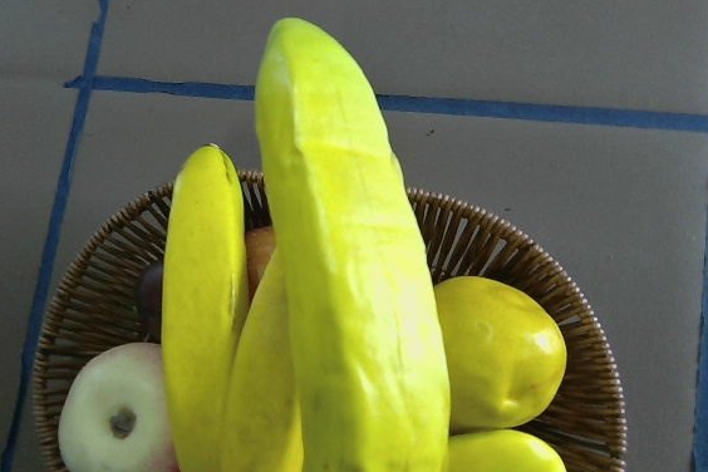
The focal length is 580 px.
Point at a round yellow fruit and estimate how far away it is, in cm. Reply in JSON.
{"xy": [505, 344], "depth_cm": 25.2}
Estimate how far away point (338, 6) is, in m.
0.38
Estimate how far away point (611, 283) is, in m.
0.32
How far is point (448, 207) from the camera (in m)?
0.30
